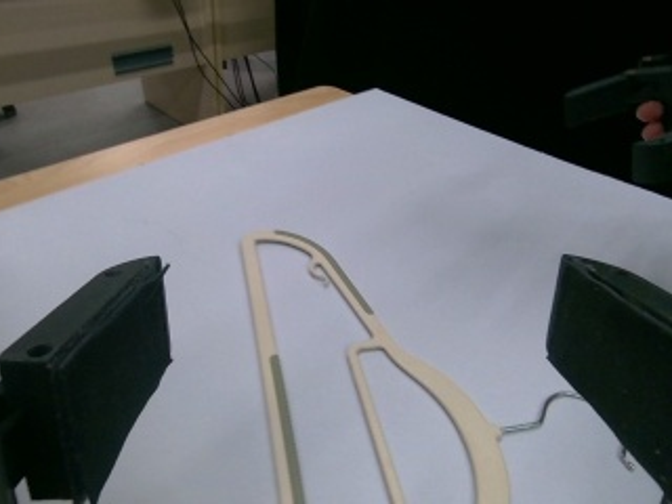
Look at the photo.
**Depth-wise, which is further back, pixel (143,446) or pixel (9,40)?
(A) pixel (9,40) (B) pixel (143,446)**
A

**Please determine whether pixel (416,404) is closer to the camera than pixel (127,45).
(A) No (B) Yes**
B

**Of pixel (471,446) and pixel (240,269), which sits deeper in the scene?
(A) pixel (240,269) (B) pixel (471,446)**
A

